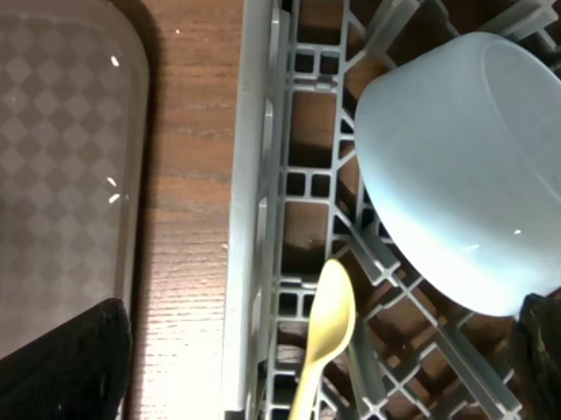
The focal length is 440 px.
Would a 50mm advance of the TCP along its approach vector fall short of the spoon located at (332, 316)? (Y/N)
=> Y.
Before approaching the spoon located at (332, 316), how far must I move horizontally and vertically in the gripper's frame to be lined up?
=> 9mm right, 90mm down.
